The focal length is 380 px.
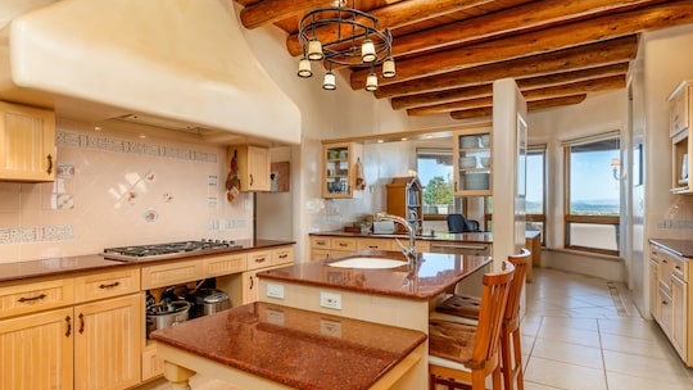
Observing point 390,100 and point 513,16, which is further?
point 390,100

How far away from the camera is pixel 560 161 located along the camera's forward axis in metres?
7.48

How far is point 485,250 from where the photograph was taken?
14.0 feet

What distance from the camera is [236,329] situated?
1592mm

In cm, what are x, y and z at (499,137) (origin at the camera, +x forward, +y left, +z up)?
(357, -141, 52)

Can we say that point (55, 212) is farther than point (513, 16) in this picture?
No

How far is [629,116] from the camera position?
5592 millimetres

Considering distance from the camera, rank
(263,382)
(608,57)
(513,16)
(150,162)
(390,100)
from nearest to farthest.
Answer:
1. (263,382)
2. (150,162)
3. (513,16)
4. (608,57)
5. (390,100)

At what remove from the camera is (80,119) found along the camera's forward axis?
2.78 m

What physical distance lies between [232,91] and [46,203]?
61.0 inches

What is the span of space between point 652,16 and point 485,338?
4.08 metres

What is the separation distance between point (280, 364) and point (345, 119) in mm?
4930

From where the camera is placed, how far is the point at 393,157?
7441 millimetres

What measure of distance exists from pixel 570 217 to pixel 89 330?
7.75 meters

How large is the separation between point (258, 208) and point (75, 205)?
2700 millimetres

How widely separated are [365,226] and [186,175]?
301 centimetres

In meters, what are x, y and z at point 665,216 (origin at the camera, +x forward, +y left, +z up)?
(4.01, -3.29, -0.22)

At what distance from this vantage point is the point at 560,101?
7199 millimetres

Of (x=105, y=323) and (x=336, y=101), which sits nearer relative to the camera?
(x=105, y=323)

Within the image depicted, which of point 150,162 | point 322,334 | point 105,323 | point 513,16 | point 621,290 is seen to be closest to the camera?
point 322,334

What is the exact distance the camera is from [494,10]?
13.4 ft

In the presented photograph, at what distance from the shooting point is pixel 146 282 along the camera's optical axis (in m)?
2.64

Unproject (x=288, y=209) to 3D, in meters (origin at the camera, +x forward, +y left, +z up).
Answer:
(5.05, 0.78, -0.20)
